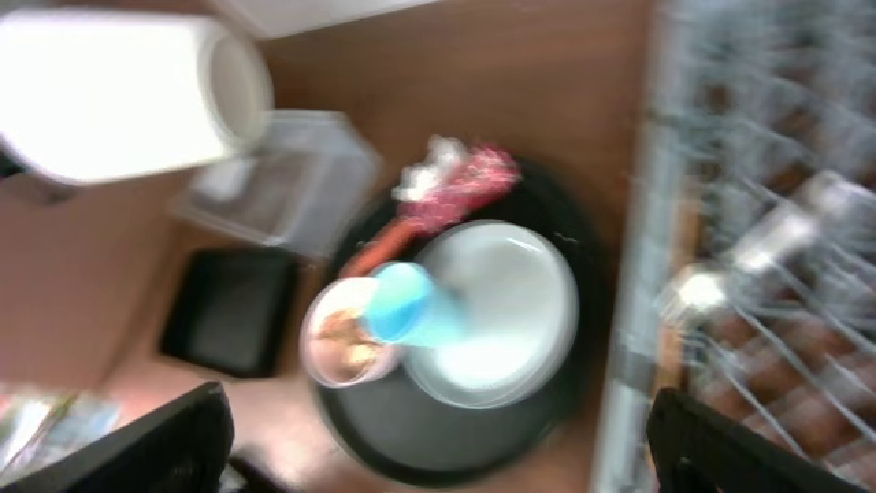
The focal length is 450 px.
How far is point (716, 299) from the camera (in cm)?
32.9
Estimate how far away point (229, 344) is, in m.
0.67
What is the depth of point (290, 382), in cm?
57.6
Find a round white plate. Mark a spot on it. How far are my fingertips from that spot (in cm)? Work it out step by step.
Where the fingertips would meet: at (433, 409), depth ≈ 9.5 cm
Round white plate: at (494, 260), depth ≈ 47.0 cm
Ahead = object depth - fingertip depth = 47.0 - 9.5 = 37.5 cm
Right of the fingertips ≈ 6.4 cm
Down from the fingertips ≈ -1.9 cm
Distance = √(ahead² + right² + down²) = √(37.5² + 6.4² + (-1.9)²) = 38.1 cm
